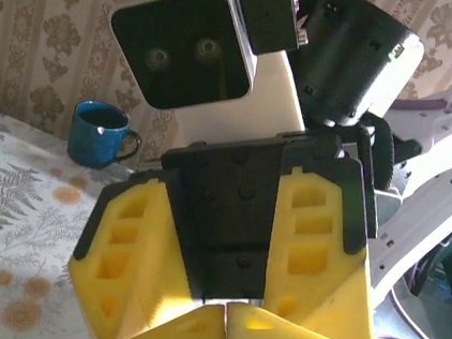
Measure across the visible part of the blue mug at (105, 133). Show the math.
Actual size ≈ 11.0 cm
Opposite edges: (98, 167), (112, 105)
Size in the image = √((112 - 98)² + (167 - 105)²) = 64 px
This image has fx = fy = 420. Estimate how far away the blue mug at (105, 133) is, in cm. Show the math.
Depth = focal length × actual size / size in the image = 420 × 11.0 / 64 = 72.2 cm
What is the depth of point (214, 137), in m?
0.18
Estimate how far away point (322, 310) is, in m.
0.10
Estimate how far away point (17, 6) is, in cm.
69.9
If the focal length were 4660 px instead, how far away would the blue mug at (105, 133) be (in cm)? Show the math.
Depth = focal length × actual size / size in the image = 4660 × 11.0 / 64 = 800.9 cm
